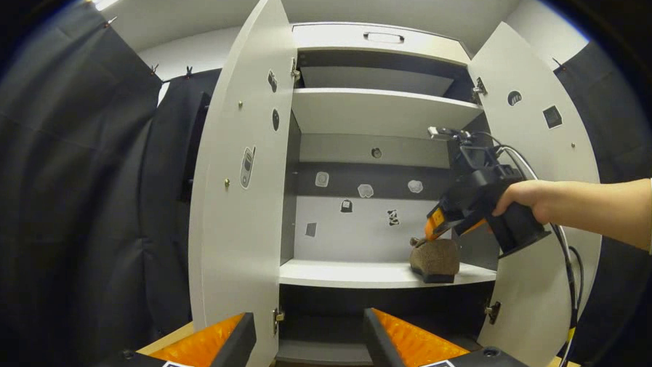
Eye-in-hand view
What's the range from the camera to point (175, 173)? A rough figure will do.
90 cm.
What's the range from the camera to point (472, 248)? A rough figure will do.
51 cm.
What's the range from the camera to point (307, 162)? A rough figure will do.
75 cm.
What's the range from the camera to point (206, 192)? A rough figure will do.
17 cm.
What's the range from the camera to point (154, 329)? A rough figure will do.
65 cm.
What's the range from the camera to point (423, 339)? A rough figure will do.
9 cm.
